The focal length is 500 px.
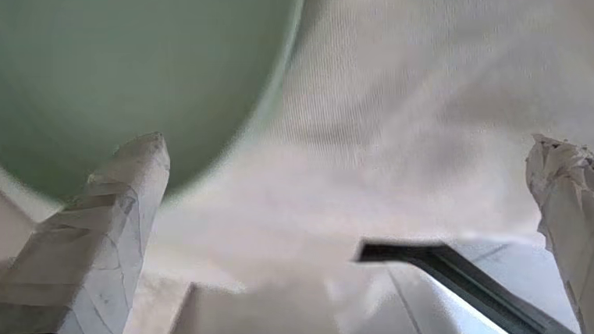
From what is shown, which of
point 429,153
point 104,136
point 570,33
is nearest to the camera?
point 570,33

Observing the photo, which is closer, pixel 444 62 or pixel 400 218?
pixel 444 62

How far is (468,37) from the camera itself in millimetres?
150

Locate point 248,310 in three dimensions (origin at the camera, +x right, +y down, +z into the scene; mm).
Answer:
(-51, 152, 528)

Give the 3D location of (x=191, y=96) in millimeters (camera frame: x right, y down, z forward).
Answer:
(-41, -28, 201)

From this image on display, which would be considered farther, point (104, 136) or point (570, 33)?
point (104, 136)

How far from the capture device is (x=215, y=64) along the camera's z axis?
191 mm

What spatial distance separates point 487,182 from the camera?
0.179 meters

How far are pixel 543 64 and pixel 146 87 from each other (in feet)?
0.494

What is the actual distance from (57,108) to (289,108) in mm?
123

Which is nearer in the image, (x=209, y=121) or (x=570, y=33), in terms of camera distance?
(x=570, y=33)

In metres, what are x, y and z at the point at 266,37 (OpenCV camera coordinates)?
(-0.010, -0.045, 0.175)

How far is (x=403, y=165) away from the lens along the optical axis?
180 millimetres

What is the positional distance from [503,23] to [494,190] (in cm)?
6.4

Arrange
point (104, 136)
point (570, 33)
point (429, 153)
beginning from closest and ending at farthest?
point (570, 33)
point (429, 153)
point (104, 136)

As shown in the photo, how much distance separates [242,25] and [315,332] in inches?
14.71

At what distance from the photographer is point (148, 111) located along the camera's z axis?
0.700 ft

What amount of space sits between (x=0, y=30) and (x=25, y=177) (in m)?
0.075

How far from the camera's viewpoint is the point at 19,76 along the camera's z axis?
24.2 cm

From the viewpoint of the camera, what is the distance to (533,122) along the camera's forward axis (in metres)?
0.160

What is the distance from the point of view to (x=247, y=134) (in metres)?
0.187

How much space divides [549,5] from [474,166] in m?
0.061

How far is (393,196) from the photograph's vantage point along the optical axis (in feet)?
0.622
